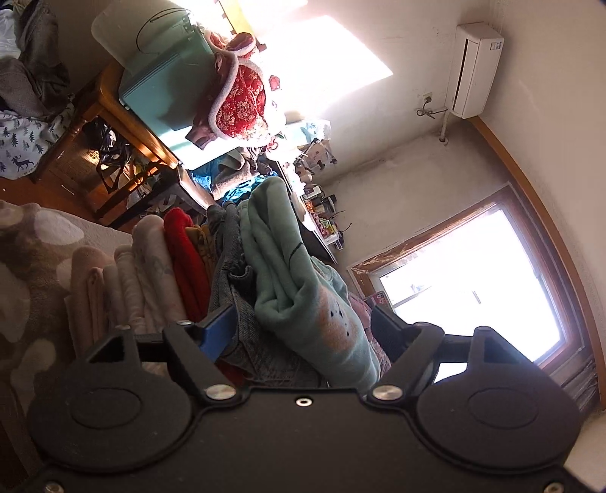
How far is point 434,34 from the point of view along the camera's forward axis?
1205mm

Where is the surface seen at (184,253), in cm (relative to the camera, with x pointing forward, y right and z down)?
(22.9, -10.4, 0.8)

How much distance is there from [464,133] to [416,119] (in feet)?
1.948

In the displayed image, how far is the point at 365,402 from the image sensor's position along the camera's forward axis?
0.057 m

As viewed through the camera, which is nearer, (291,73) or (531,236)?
(291,73)

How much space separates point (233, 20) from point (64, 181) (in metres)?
0.873

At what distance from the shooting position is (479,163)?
2.017m

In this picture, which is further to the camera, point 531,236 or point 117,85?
point 531,236

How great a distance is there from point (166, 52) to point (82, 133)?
38.7cm

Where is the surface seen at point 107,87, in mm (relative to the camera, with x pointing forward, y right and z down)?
(568, -565, -449)

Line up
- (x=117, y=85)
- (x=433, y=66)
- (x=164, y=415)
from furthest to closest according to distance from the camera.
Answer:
1. (x=433, y=66)
2. (x=117, y=85)
3. (x=164, y=415)

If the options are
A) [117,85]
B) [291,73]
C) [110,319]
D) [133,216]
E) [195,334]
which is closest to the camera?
[195,334]

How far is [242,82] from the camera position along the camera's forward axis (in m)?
0.667

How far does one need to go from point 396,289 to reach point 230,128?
1.670 metres

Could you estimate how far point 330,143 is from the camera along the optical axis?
1872mm

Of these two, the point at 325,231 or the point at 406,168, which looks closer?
the point at 325,231

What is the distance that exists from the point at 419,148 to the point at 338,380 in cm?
238.9

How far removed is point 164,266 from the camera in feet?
0.731

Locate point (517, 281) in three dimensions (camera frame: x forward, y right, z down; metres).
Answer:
(1.757, 1.680, 0.294)

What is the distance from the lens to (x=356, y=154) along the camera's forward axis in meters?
2.117

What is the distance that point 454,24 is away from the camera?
3.729 ft

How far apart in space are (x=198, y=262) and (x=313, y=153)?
165.3 centimetres

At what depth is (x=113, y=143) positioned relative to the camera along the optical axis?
2.353ft
